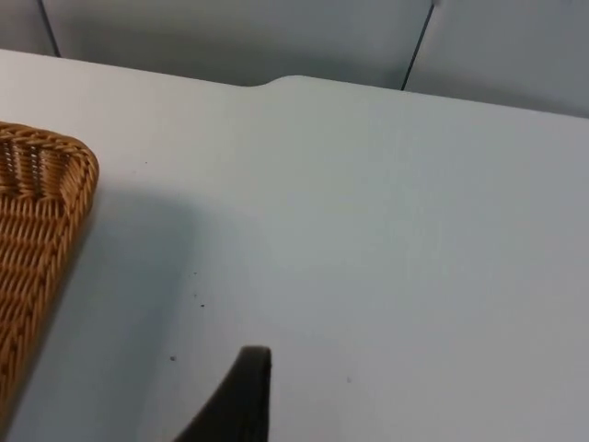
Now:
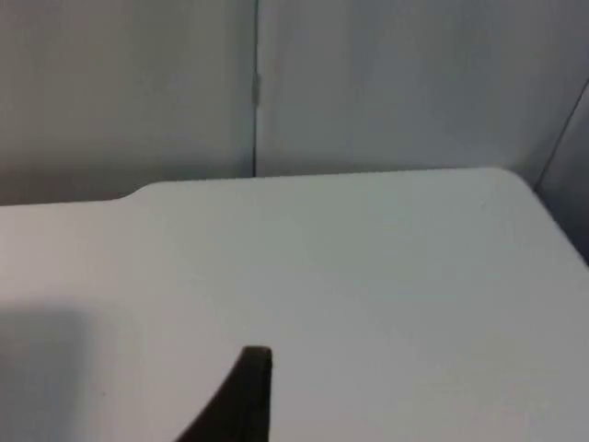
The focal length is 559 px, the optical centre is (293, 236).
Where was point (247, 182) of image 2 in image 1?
[392, 96]
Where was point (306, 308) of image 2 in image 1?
[435, 259]
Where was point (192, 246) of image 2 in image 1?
[324, 159]
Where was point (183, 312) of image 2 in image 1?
[302, 232]
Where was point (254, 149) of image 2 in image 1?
[413, 58]
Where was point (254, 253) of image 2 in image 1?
[389, 183]
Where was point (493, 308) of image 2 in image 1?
out of view
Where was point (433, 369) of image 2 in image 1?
[566, 364]
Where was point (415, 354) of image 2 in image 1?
[548, 342]
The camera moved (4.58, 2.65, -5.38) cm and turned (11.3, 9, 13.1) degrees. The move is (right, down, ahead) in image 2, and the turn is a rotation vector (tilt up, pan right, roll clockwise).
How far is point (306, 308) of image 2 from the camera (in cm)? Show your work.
Match in image 1: (435, 259)
Lens distortion: small
Corrected for the turn = (435, 259) rotated by (-11.3, -9, -13.1) degrees = (361, 346)
Shift in x = 361 - 306 = 55 px
Pixels from centre = 361 - 293 = 68 px
Depth = (focal length · move right - pixels from centre · move ahead) / shift = (559 · 4.58 - 68 · (-5.38)) / 55 = (2560.22 - (-365.84)) / 55 = 2926.06 / 55 = 53.2 cm
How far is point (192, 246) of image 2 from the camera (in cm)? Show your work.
Match in image 1: (324, 159)
Lens distortion: small
Corrected for the turn = (324, 159) rotated by (-11.3, -9, -13.1) degrees = (231, 274)
Shift in x = 231 - 192 = 39 px
Pixels from centre = 231 - 293 = -62 px
Depth = (focal length · move right - pixels from centre · move ahead) / shift = (559 · 4.58 - (-62) · (-5.38)) / 39 = (2560.22 - 333.56) / 39 = 2226.66 / 39 = 57.1 cm
